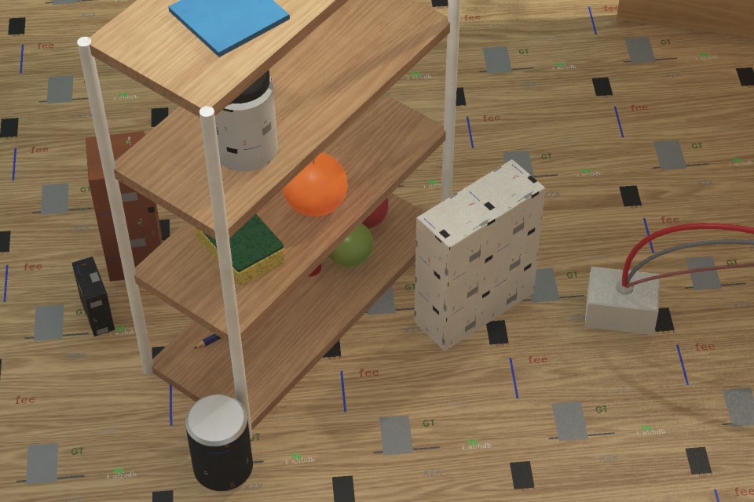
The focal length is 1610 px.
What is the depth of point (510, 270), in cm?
208.7
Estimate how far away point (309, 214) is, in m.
1.965
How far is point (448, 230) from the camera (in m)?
1.965
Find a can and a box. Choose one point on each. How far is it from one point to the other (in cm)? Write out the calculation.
Can: pixel (219, 442), depth ~ 189.4 cm
Box: pixel (93, 296), depth ~ 207.2 cm
Offset across the image ~ 24.5 cm
Depth offset = 207.2 - 189.4 = 17.8 cm
Total distance = sqrt(offset across the image**2 + depth offset**2) = sqrt(24.5**2 + 17.8**2) = 30.3 cm
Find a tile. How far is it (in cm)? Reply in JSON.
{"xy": [228, 20], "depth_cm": 165.7}
